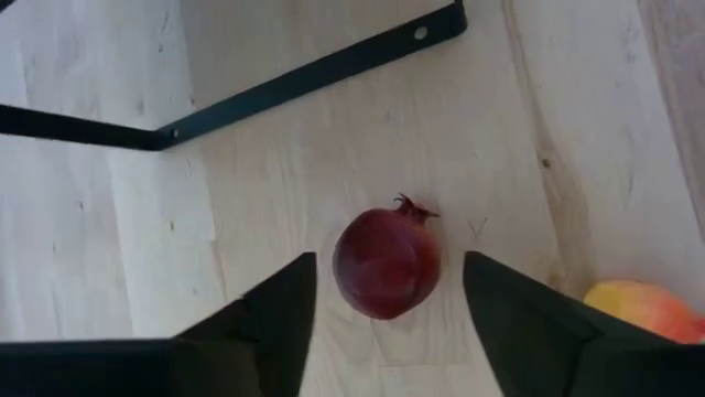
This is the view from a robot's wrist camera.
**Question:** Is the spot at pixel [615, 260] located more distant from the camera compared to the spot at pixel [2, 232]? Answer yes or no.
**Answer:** no

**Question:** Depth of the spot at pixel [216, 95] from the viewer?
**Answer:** ~234 mm

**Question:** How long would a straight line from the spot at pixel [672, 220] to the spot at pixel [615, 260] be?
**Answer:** ~26 mm

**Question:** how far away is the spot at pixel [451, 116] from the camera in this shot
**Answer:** ~176 mm

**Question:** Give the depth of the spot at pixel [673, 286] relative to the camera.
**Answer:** ~142 mm

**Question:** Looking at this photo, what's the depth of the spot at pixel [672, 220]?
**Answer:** ~142 mm

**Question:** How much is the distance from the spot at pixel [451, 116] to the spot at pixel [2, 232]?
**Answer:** ~416 mm

